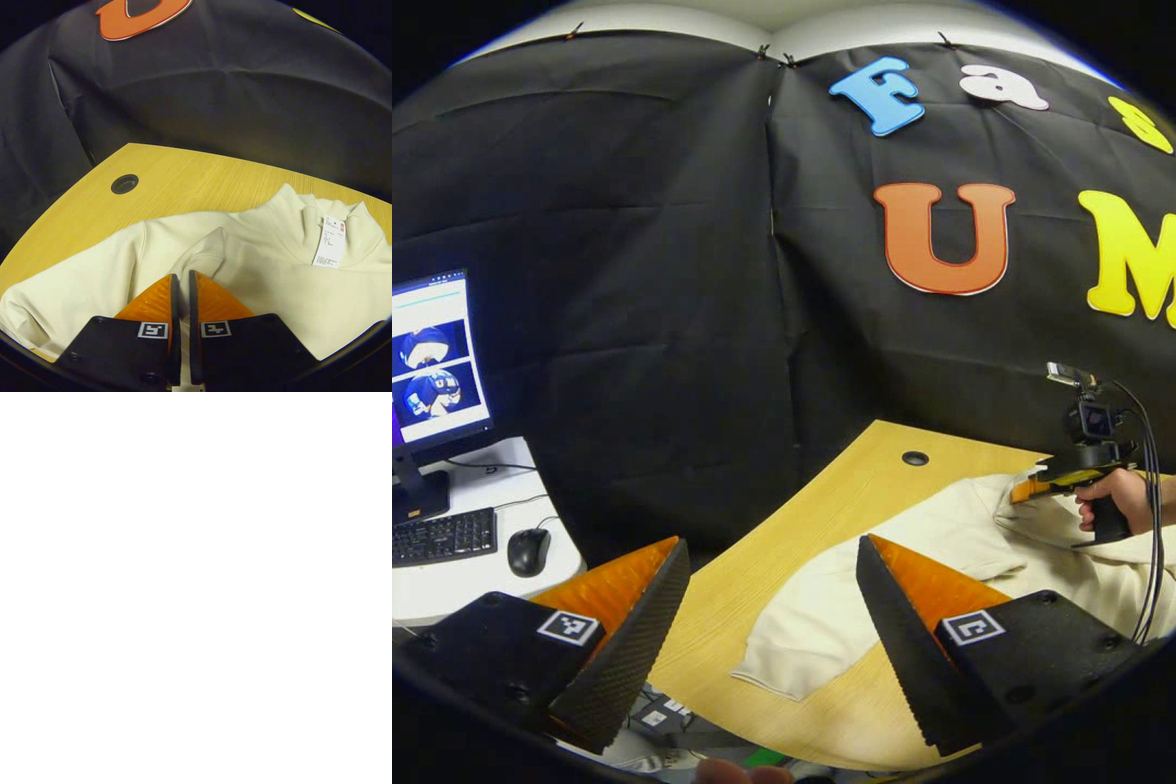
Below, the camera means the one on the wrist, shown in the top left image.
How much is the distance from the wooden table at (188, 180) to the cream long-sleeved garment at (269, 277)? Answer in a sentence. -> I'd say 20.4cm.
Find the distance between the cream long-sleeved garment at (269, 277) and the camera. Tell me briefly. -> Somewhere near 13.9cm.
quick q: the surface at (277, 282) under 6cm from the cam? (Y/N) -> N
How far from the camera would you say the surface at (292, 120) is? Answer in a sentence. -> It's roughly 21.7cm from the lens.
